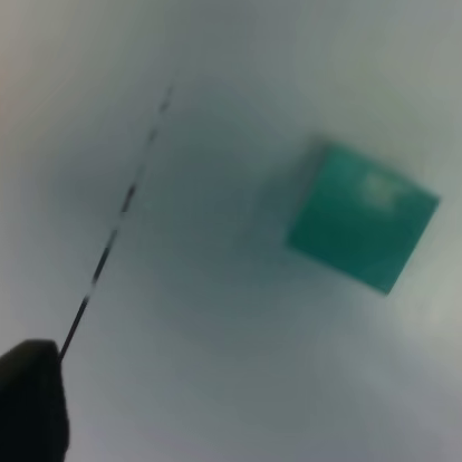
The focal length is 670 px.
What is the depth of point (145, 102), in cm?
26.7
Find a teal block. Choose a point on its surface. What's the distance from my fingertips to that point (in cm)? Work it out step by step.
Where the fingertips would meet: at (320, 363), depth ≈ 12.4 cm
Teal block: at (364, 217), depth ≈ 24.2 cm
Ahead = object depth - fingertip depth = 24.2 - 12.4 = 11.8 cm
Right of the fingertips ≈ 1.9 cm
Down from the fingertips ≈ -2.3 cm
Distance = √(ahead² + right² + down²) = √(11.8² + 1.9² + (-2.3)²) = 12.2 cm
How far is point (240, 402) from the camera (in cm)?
27.8
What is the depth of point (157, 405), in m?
0.279
